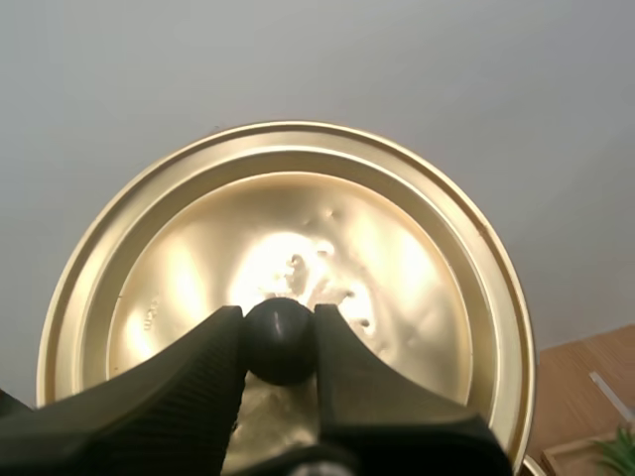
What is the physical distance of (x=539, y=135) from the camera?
1.318 ft

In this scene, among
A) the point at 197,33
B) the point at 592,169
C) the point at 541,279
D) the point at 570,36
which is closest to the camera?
the point at 197,33

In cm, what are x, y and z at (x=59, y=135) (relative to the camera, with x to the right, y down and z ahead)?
(-23.2, -8.9, 33.3)

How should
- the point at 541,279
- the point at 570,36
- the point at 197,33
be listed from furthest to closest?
the point at 541,279
the point at 570,36
the point at 197,33

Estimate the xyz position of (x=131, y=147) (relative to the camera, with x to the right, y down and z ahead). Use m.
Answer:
(-0.175, -0.081, 0.347)

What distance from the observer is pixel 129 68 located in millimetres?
311

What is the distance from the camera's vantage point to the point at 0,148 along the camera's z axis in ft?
1.093

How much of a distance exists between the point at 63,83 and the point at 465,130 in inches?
14.26

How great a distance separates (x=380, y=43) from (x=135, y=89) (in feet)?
0.691

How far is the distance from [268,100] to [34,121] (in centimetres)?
19.9

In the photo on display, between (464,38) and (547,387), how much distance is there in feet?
1.701

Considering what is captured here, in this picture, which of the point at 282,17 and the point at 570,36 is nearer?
the point at 282,17

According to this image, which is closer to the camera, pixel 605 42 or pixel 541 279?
pixel 605 42

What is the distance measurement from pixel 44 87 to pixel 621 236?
26.06 inches

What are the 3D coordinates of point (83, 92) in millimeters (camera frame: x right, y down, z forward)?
(-199, -120, 316)

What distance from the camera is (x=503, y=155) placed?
0.409 m

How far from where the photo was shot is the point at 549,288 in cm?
54.5

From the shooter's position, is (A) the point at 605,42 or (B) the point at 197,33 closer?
(B) the point at 197,33

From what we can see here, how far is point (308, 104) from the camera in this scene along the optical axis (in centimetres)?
34.8

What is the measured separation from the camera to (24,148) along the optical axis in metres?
0.336

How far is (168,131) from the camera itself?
0.344 metres

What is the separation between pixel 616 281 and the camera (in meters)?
0.556

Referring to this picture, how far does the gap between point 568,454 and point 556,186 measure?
0.343 m
